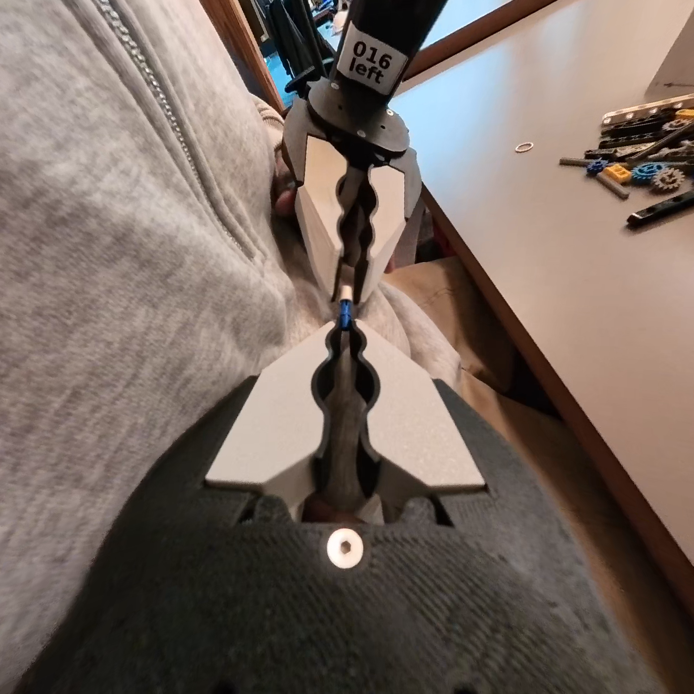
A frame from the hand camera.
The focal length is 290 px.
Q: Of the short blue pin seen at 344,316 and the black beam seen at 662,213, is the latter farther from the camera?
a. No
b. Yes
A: b
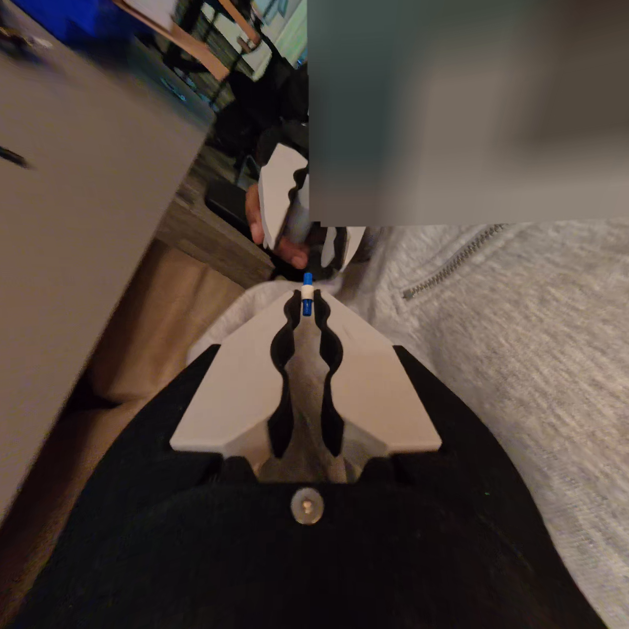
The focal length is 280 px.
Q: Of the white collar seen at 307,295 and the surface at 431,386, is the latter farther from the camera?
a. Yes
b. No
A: b
